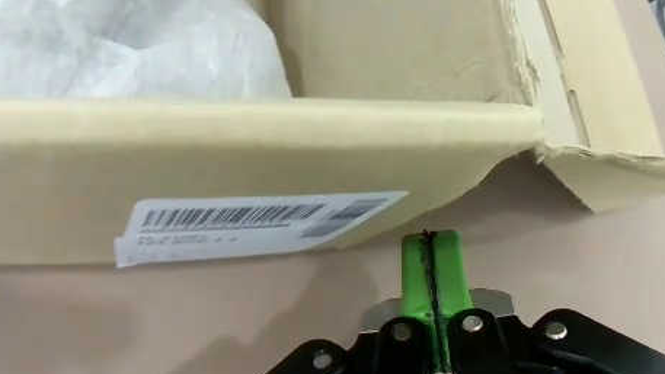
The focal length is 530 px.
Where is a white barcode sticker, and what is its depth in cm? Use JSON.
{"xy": [232, 227], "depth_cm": 9.8}
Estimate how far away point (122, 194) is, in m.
0.07
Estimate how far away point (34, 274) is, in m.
0.14
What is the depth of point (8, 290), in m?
0.14
